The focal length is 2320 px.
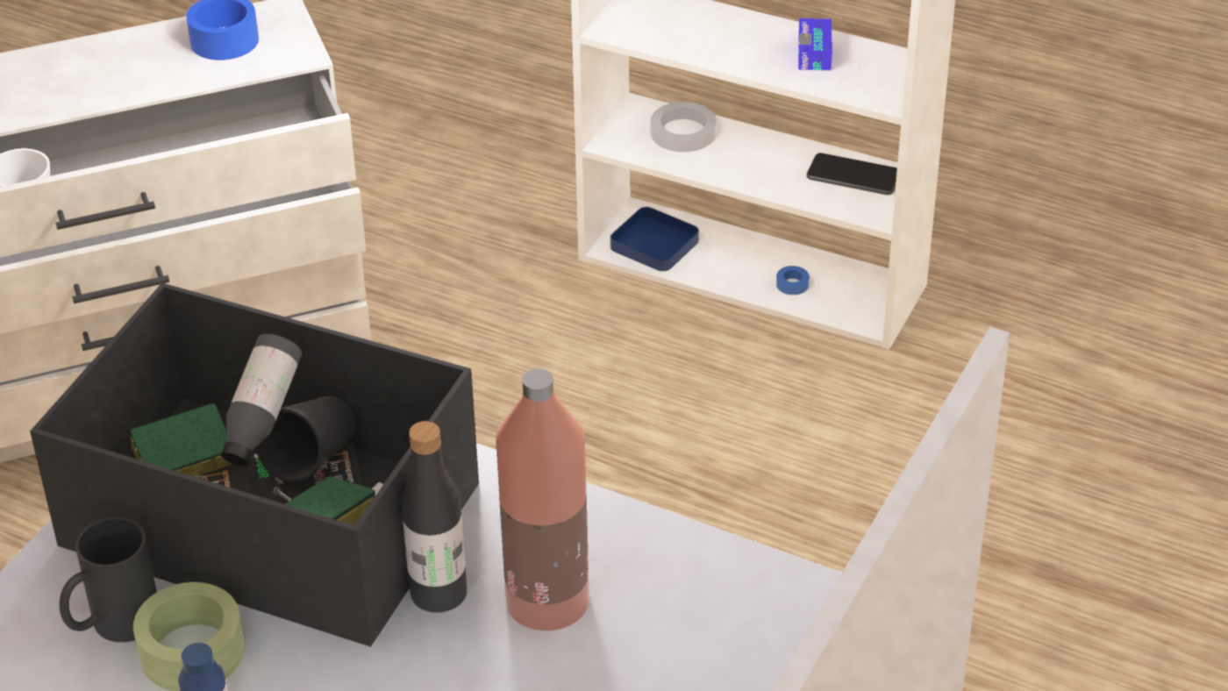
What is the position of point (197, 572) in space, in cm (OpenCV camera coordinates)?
(-43.6, 23.7, 242.9)

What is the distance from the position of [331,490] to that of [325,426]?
7.4 cm

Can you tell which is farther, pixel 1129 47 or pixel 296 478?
pixel 1129 47

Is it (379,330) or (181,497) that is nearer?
(181,497)

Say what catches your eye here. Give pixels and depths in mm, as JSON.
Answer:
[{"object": "bottle", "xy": [432, 526], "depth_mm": 2340}, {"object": "mug", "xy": [110, 578], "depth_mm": 2335}]

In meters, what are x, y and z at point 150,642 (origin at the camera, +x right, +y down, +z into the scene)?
(-0.466, 0.299, 2.333)

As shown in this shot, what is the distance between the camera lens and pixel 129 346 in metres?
2.528

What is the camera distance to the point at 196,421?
8.283 ft

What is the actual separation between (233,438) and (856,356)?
157.1cm

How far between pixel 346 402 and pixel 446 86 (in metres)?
1.885

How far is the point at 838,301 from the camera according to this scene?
3.860 meters

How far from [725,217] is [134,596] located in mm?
1888

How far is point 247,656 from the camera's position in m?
2.381

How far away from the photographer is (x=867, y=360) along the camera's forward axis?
3765 millimetres

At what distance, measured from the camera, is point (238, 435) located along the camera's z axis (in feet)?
7.932

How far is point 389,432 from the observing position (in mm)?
2567

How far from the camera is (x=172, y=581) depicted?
2459 mm

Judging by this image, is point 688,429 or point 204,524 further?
point 688,429
